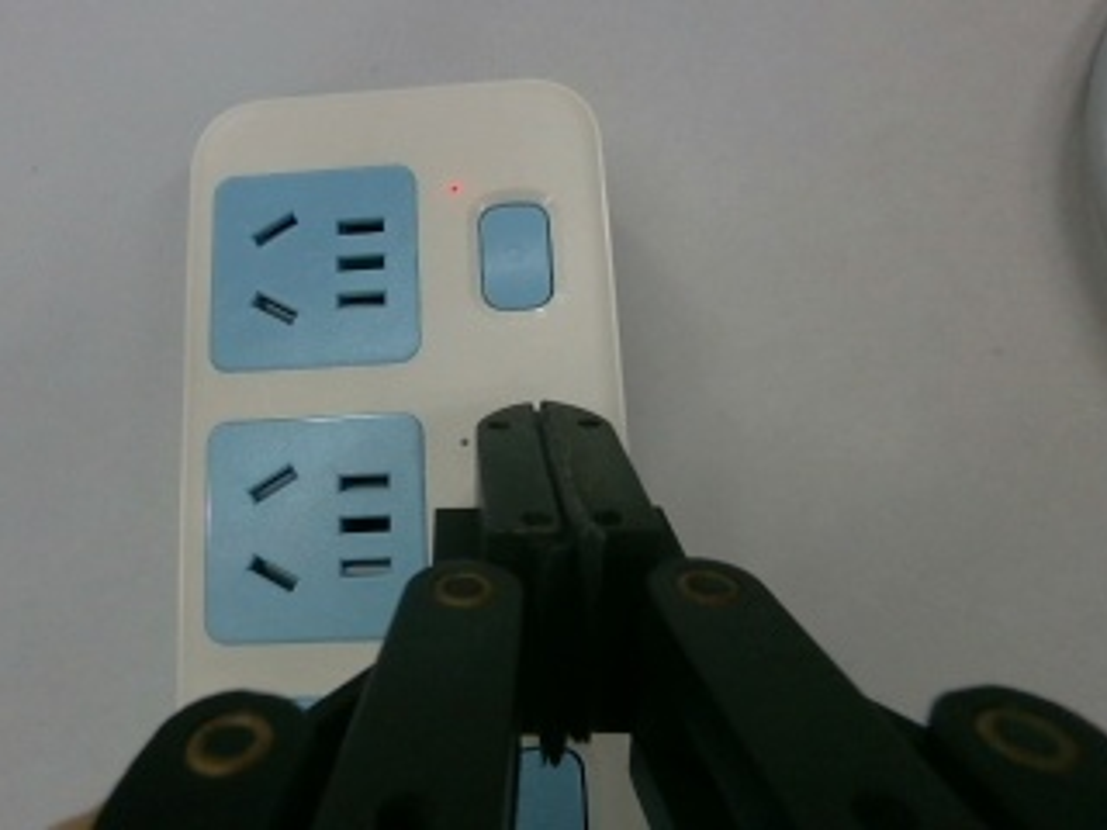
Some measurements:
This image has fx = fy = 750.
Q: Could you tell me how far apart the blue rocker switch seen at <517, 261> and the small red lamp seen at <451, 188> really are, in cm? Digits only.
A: 1.7
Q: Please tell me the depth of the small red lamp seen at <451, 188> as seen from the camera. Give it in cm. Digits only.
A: 12.4
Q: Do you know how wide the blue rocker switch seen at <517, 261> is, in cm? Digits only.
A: 1.1
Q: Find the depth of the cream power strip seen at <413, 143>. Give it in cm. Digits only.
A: 12.6
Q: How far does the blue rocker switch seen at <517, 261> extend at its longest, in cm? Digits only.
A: 1.8
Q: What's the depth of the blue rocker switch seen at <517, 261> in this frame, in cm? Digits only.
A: 12.1
